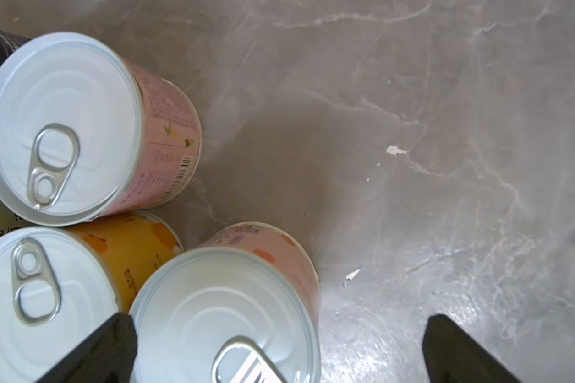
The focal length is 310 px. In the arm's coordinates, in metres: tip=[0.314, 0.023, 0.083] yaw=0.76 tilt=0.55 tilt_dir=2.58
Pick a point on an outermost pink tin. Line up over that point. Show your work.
Outermost pink tin: pixel (224, 306)
Where the gripper would land: (283, 306)
Offset right in the picture ≈ -0.022 m
Offset up in the picture ≈ -0.001 m
Picture right, in the arm's axes = (cos(yaw), sin(yaw)) = (cos(0.76), sin(0.76)) = (0.725, 0.689)
Picture up, in the arm's axes = (-sin(yaw), cos(yaw)) = (-0.689, 0.725)
Move = offset right × picture right + offset up × picture up = -0.022 × (0.725, 0.689) + (-0.001) × (-0.689, 0.725) = (-0.015, -0.016) m
New position = tip + move = (0.314, 0.023) + (-0.015, -0.016) = (0.299, 0.007) m
Distance to move = √((-0.015)² + (-0.016)²) = 0.022 m
Lined up already (within 0.02 m)? 0.022 ≥ 0.02, so no
